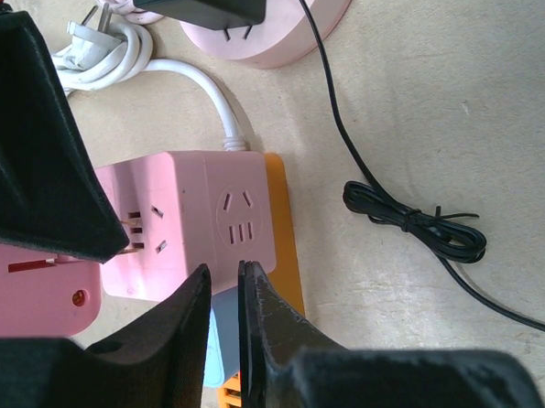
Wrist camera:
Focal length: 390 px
(1) Of pixel (30,306) and pixel (138,245), is the latter farther from the camera?
(1) No (2) Yes
Solution: 2
(2) What's the 3D distance pixel (261,72) to pixel (81,61)?
(1) 5 in (2) 9 in (3) 16 in
Solution: 1
(3) How far does the camera sit from pixel (261,72)?
(1) 9 in (2) 17 in (3) 24 in (4) 12 in
Solution: 1
